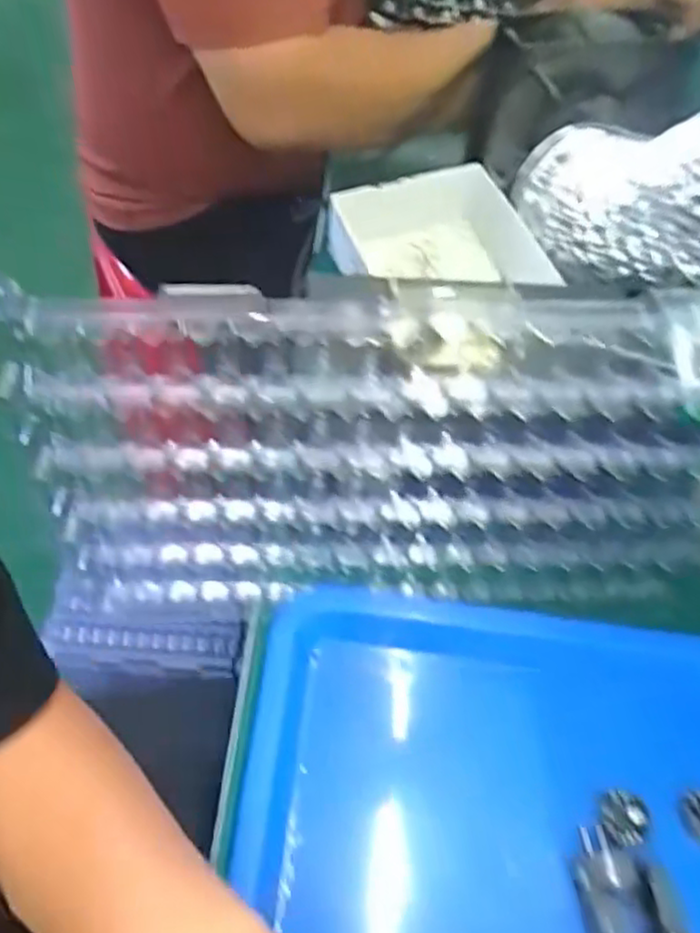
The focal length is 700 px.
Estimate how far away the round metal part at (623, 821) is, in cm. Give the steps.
Edges: (623, 790), (623, 847)
True size ~ 3.0 cm
Size in the image = 847 - 790 = 57 px
Distance from the camera = focal length * true size / size in the image = 700 * 3.0 / 57 = 36.8 cm
